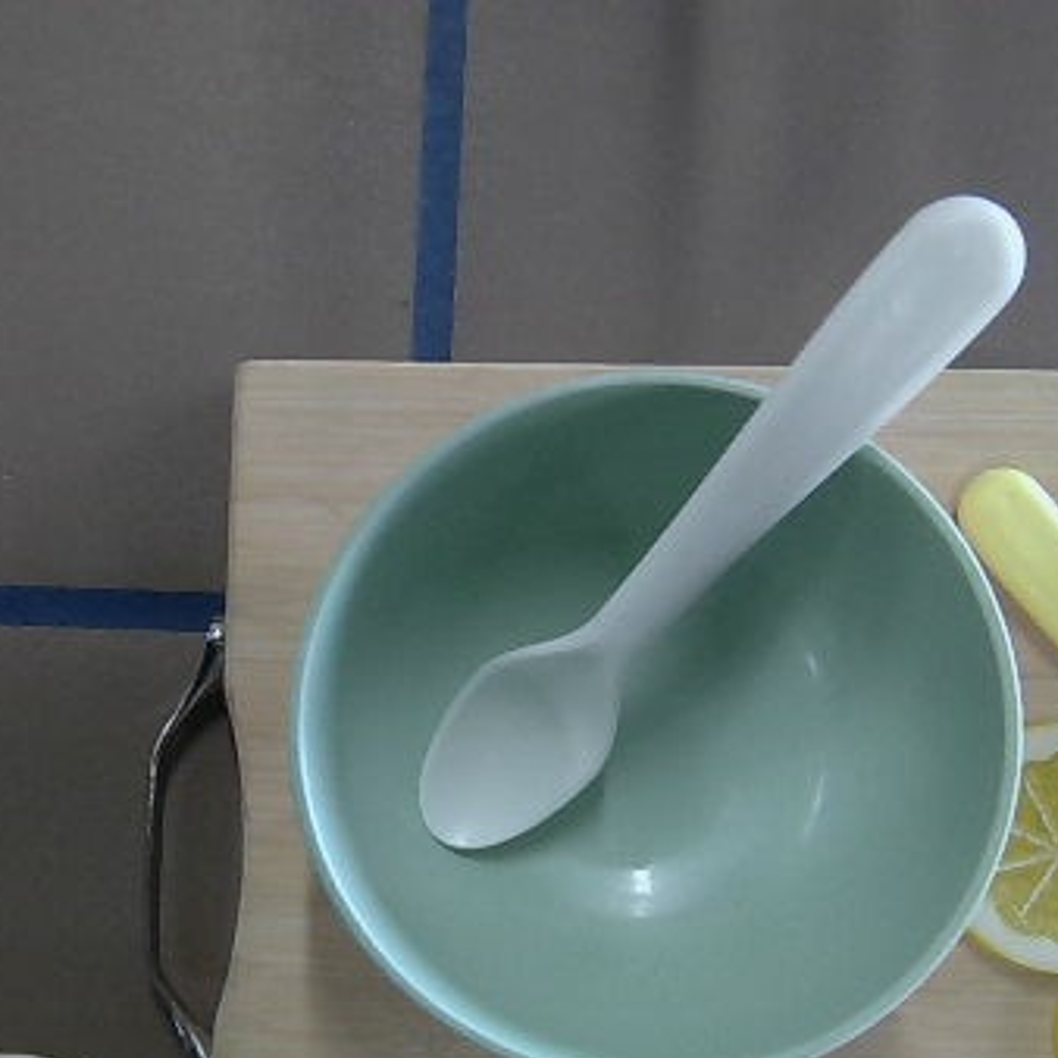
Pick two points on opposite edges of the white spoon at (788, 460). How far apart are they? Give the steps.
Physical span ≈ 16.0 cm
Edges: (433, 832), (1015, 224)
Span in pixels = sqrt((1015 - 433)^2 + (832 - 224)^2) = 842 px
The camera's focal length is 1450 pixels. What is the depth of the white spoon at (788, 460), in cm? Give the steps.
Depth = focal length * physical span / span in pixels = 1450 * 16.0 / 842 = 27.6 cm
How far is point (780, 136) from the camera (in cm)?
36.3
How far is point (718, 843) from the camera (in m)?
0.319
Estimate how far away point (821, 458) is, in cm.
26.8
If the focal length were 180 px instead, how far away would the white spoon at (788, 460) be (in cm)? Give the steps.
Depth = focal length * physical span / span in pixels = 180 * 16.0 / 842 = 3.4 cm
